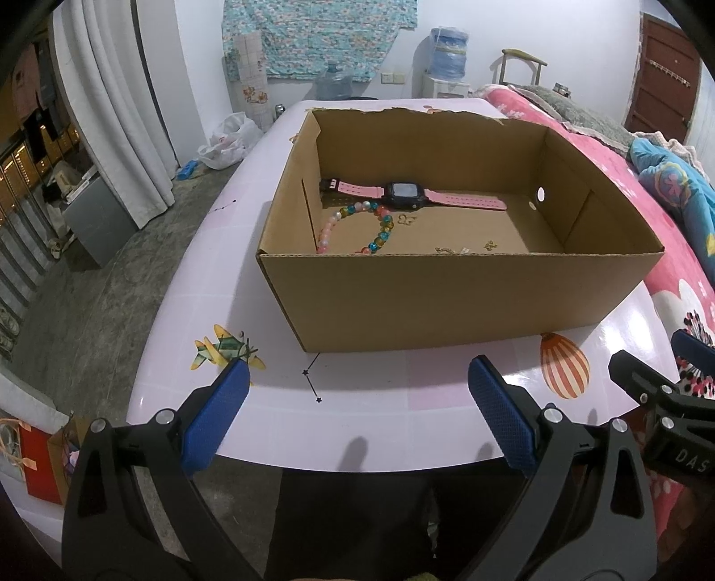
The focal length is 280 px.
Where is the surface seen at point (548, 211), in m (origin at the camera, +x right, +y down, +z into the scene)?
(0.246, -0.096, 0.287)

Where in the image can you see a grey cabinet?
[95,219]

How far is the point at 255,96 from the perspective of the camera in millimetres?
1435

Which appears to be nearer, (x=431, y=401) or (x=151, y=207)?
(x=431, y=401)

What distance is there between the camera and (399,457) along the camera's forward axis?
0.527 feet

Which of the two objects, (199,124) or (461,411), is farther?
(199,124)

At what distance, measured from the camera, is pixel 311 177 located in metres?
0.248

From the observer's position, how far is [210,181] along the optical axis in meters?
1.280

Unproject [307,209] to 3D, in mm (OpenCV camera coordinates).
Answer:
(-45, -66, 231)

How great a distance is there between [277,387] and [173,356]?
0.364 ft

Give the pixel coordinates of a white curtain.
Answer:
(121, 112)

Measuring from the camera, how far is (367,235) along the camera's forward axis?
0.283 m

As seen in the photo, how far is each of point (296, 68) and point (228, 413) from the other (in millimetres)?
2089

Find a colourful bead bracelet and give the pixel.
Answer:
[357,225]

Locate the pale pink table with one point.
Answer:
(357, 410)

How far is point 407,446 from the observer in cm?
16.5

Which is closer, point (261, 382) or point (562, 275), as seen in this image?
point (562, 275)

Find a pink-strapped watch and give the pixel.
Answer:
(403, 196)

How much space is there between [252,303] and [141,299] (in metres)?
0.950

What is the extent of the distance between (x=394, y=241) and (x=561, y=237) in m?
0.210

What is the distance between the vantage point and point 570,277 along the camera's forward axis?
0.434 ft

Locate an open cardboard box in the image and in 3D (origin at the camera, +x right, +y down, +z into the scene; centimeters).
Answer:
[446,299], at (4.9, 0.8, 14.8)

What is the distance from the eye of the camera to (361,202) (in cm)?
31.3
